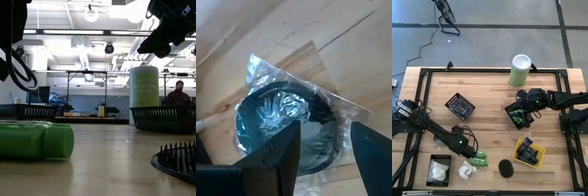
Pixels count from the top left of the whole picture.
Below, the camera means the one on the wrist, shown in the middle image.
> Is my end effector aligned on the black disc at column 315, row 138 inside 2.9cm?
Yes.
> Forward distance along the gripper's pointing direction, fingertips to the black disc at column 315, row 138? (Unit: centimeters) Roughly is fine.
Moving straight along its axis, the tool tip reaches the level of the black disc at column 315, row 138 after 1cm.
